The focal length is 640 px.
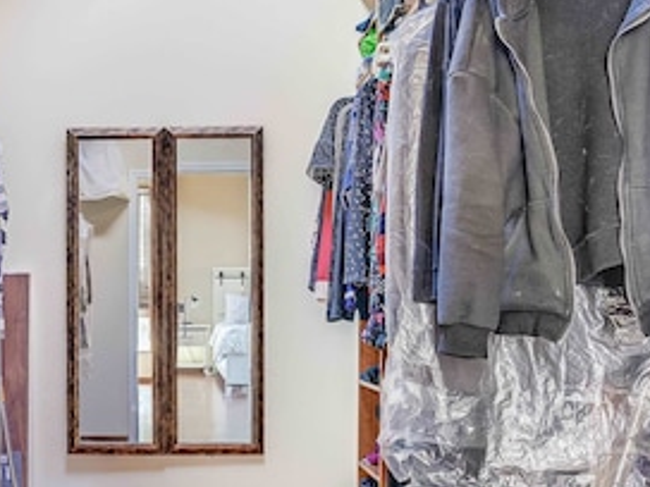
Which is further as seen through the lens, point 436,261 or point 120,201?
point 120,201

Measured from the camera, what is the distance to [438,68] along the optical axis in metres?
1.33

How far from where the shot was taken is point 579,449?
50.4 inches

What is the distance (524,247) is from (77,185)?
6.05 feet

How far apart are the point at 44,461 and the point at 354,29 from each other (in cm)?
211

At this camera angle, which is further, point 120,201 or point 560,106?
point 120,201

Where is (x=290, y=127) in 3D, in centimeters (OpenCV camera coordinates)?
(-17, -45, 270)

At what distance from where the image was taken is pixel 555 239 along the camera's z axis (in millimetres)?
1164

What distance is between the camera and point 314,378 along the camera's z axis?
8.47 ft

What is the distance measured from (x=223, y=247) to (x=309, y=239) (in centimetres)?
35

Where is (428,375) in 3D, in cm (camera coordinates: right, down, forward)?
(20, 28, 137)

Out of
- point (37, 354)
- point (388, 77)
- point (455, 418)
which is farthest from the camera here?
point (37, 354)

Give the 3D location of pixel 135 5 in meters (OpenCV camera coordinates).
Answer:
(-0.78, -0.95, 2.64)

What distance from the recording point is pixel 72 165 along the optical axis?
2.45 metres

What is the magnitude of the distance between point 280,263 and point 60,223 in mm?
898

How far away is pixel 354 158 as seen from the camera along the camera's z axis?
2.08 m

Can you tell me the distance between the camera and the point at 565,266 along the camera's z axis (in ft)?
3.81

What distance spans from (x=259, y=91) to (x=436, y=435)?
175 centimetres

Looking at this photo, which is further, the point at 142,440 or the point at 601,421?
the point at 142,440

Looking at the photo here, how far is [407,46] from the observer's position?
1520mm

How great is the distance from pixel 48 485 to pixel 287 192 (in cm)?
152

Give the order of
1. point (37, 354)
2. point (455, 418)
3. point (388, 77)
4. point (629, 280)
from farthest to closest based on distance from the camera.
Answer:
point (37, 354)
point (388, 77)
point (455, 418)
point (629, 280)

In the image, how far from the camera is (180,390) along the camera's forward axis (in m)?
2.44
